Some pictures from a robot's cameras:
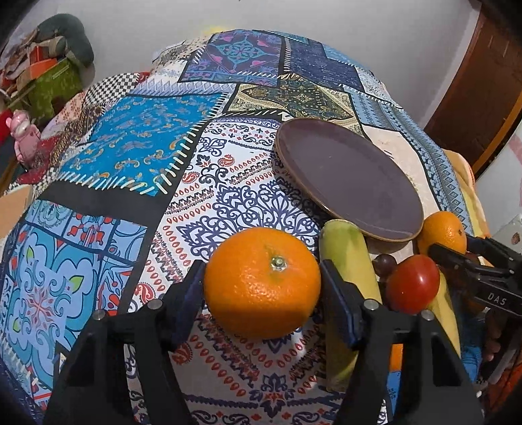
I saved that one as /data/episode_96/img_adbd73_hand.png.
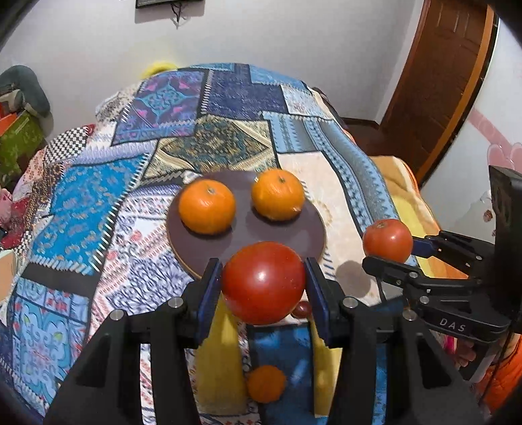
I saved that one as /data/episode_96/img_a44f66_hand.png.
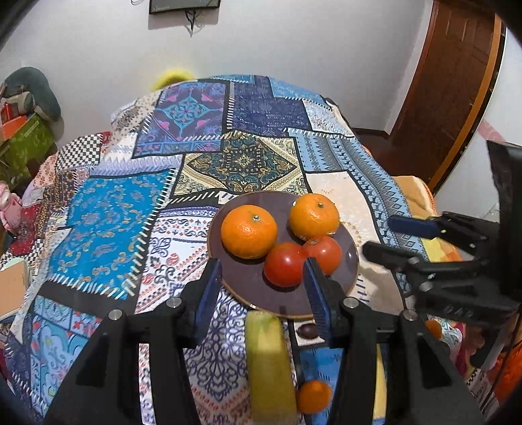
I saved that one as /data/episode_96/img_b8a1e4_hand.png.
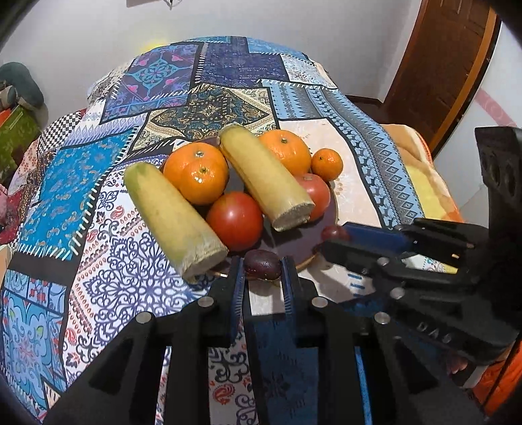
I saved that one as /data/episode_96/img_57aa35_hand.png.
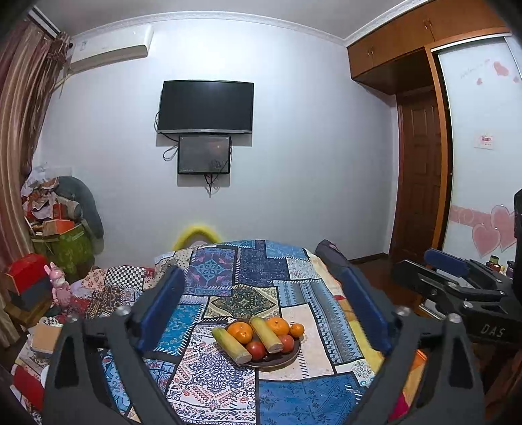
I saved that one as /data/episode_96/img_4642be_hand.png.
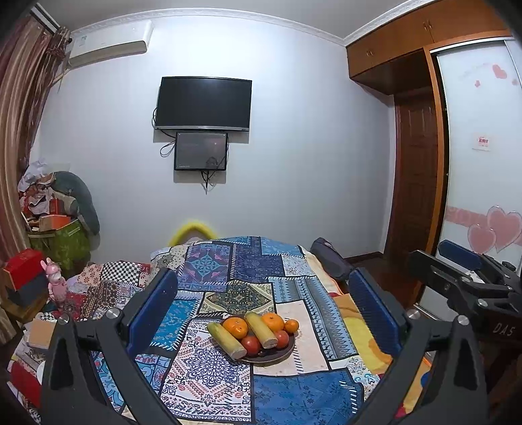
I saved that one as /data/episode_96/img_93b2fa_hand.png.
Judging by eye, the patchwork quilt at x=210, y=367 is 33.5 centimetres from the camera.
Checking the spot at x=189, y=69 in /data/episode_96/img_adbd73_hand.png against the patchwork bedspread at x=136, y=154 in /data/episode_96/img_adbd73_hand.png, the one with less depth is the patchwork bedspread at x=136, y=154 in /data/episode_96/img_adbd73_hand.png.
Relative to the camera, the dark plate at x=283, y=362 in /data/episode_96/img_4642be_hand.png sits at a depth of 36.3 centimetres.
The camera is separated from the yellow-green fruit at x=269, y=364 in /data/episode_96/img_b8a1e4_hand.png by 13.9 centimetres.
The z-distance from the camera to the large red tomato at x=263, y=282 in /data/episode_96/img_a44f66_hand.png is 9.4 centimetres.
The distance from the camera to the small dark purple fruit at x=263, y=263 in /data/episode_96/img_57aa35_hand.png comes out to 12.1 centimetres.
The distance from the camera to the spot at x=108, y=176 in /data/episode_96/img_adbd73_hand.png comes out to 15.6 centimetres.
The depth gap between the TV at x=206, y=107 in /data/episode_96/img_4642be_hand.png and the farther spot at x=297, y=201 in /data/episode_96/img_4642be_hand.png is 41.6 centimetres.
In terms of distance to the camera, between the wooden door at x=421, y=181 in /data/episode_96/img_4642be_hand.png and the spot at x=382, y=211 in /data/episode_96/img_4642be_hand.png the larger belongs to the spot at x=382, y=211 in /data/episode_96/img_4642be_hand.png.
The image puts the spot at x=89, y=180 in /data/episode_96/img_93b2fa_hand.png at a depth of 125.6 centimetres.
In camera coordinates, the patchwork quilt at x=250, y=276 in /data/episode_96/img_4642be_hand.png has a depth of 75.8 centimetres.
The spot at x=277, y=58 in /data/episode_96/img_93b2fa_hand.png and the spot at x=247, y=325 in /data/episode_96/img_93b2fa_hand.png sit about 194.6 centimetres from each other.
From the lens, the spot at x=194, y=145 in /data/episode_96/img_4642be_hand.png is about 140.4 centimetres away.
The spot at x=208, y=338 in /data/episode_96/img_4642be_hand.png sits 44.1 centimetres from the camera.
